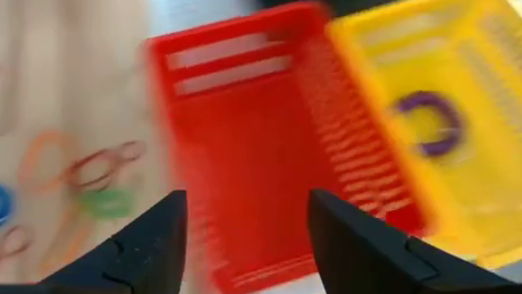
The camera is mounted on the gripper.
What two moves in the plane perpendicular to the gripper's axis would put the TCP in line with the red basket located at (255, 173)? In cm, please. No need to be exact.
right: 1 cm, then down: 5 cm
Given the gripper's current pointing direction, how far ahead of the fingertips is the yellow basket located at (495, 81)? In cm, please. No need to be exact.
about 15 cm
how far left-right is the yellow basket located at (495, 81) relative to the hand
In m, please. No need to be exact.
right: 0.17 m
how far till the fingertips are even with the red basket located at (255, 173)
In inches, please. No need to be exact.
about 5 in
